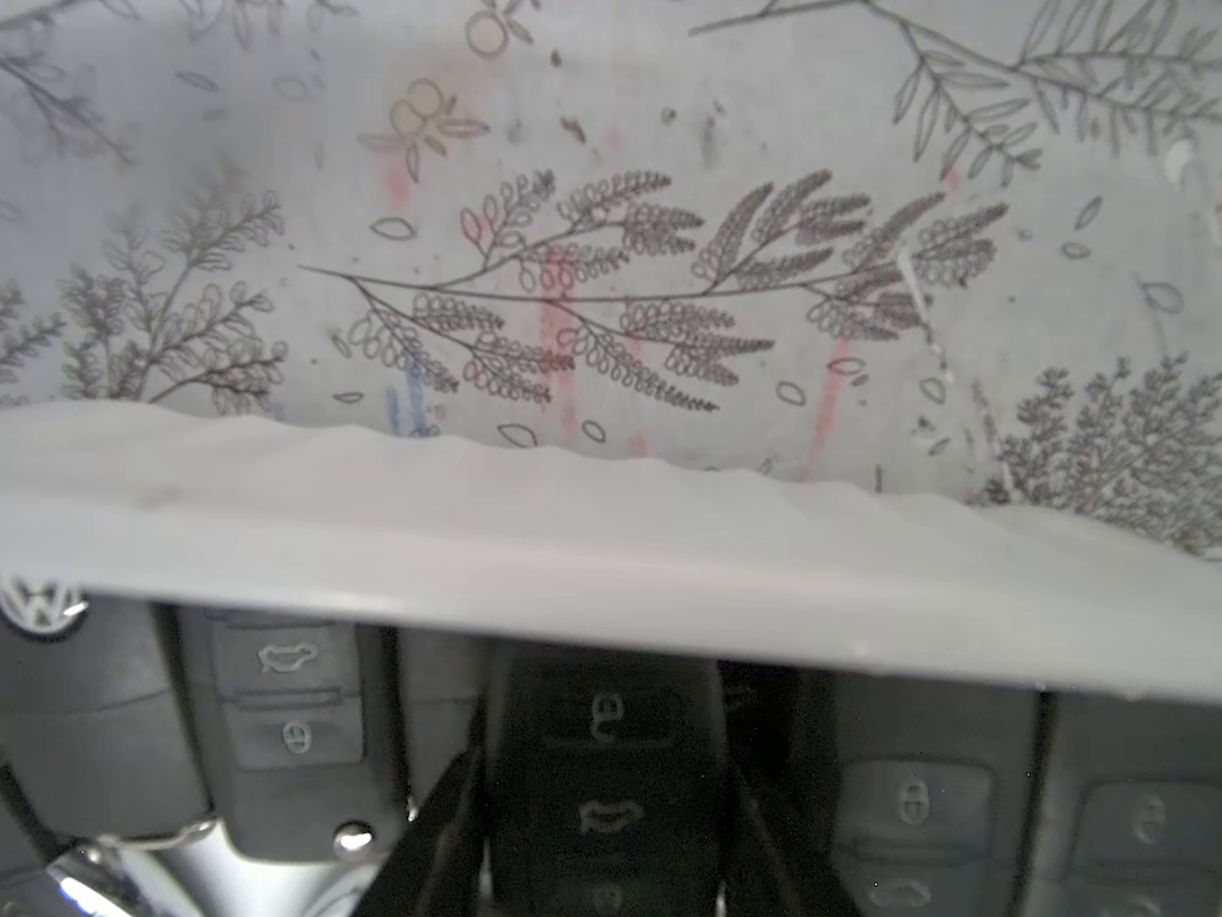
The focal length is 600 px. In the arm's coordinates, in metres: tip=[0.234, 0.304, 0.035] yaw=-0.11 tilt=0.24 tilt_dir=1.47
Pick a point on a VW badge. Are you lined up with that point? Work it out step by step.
VW badge: pixel (41, 600)
Going straight down, the gripper lands at: (605, 786)
Error right in the image: about -0.086 m
Error up in the image: about 0.029 m
Image right, in the arm's axes = (cos(yaw), sin(yaw)) = (cos(-0.11), sin(-0.11)) = (0.994, -0.110)
Image up, in the arm's axes = (-sin(yaw), cos(yaw)) = (0.110, 0.994)
Move = error right * image right + error up * image up = -0.086 * (0.994, -0.110) + 0.029 * (0.110, 0.994) = (-0.082, 0.038) m
Goal = tip + move = (0.234, 0.304) + (-0.082, 0.038) = (0.152, 0.342) m
Length of the move = sqrt((-0.082)^2 + 0.038^2) = 0.090 m
Lined up (within 0.02 m)? 0.090 >= 0.02, so no
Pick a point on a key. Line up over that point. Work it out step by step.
Key: pixel (602, 798)
Going straight down, the gripper lands at: (605, 786)
Error right in the image: about 0.000 m
Error up in the image: about 0.011 m
Image right, in the arm's axes = (cos(yaw), sin(yaw)) = (cos(-0.11), sin(-0.11)) = (0.994, -0.110)
Image up, in the arm's axes = (-sin(yaw), cos(yaw)) = (0.110, 0.994)
Move = error right * image right + error up * image up = 0.000 * (0.994, -0.110) + 0.011 * (0.110, 0.994) = (0.001, 0.011) m
Goal = tip + move = (0.234, 0.304) + (0.001, 0.011) = (0.235, 0.315) m
Length of the move = sqrt(0.001^2 + 0.011^2) = 0.011 m
Lined up to begin with (within 0.02 m)? 0.011 < 0.02, so yes
